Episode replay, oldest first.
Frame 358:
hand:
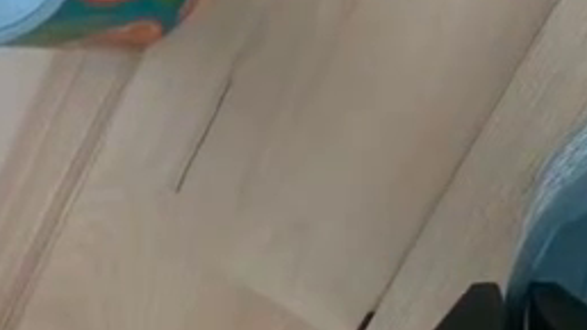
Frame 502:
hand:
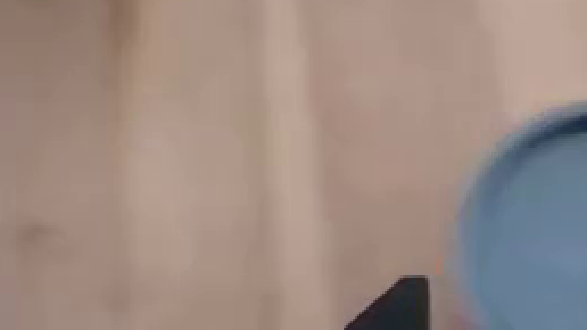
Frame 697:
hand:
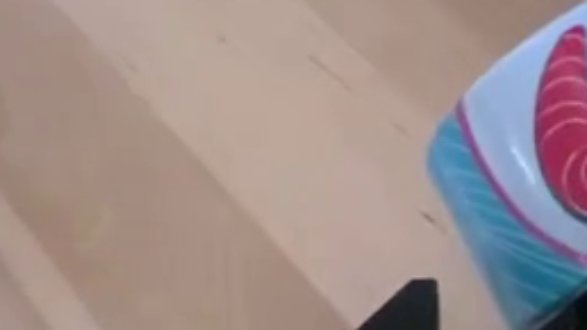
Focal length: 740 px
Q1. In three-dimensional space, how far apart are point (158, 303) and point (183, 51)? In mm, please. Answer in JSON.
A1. {"answer_mm": 67}

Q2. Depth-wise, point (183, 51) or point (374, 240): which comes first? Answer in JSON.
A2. {"answer": "point (374, 240)"}

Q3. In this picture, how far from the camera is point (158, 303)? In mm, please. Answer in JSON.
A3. {"answer_mm": 194}

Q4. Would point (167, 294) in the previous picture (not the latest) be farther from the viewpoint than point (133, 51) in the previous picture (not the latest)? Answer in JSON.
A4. {"answer": false}

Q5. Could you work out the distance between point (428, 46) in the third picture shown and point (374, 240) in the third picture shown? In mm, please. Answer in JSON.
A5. {"answer_mm": 47}

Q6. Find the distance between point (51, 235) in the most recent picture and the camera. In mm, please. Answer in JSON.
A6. {"answer_mm": 215}

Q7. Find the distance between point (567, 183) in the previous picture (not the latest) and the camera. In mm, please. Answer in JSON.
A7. {"answer_mm": 143}

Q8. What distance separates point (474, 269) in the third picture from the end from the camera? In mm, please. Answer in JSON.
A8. {"answer_mm": 202}

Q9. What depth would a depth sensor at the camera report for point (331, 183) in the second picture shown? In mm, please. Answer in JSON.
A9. {"answer_mm": 179}

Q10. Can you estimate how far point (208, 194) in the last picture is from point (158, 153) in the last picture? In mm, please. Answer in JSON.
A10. {"answer_mm": 20}

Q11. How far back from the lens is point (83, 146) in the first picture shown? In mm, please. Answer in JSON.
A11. {"answer_mm": 237}

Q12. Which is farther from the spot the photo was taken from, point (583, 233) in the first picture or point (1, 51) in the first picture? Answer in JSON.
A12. {"answer": "point (1, 51) in the first picture"}

